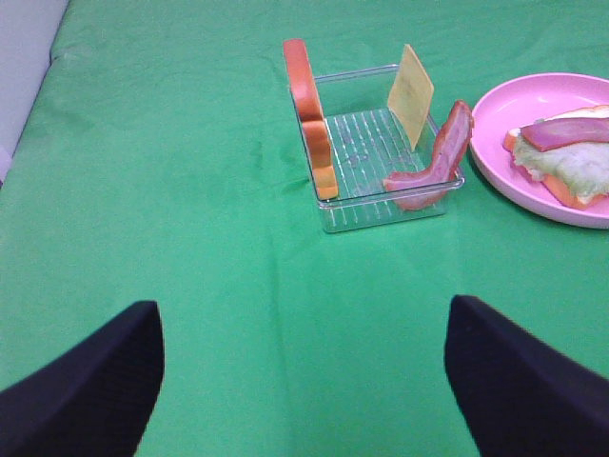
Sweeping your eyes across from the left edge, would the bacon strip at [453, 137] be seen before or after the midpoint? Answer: After
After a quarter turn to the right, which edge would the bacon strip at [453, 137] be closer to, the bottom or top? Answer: Bottom
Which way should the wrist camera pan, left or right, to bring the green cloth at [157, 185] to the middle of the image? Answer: Left
